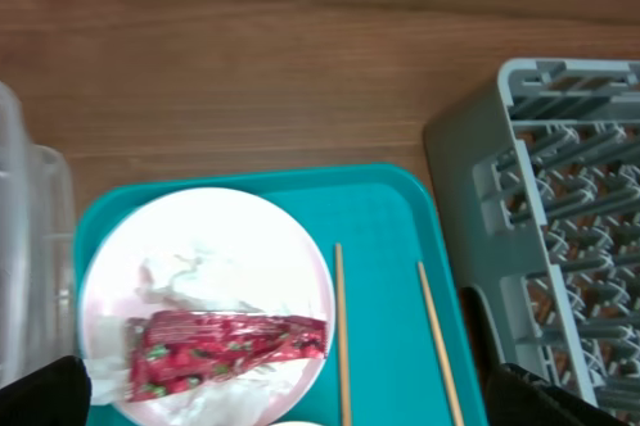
Operator: How wide is the red shiny snack wrapper from the gripper's point of view?
Robot: approx. 45 mm
Operator: how long is the thing, the red shiny snack wrapper
Robot: approx. 121 mm
Operator: the depth at the red shiny snack wrapper?
Robot: approx. 270 mm
Operator: The red shiny snack wrapper at 199,347 and the pale pink round plate at 216,218: distance?
Robot: approx. 110 mm
Operator: How much distance separates the camera from the pale pink round plate at 216,218?
Robot: approx. 340 mm
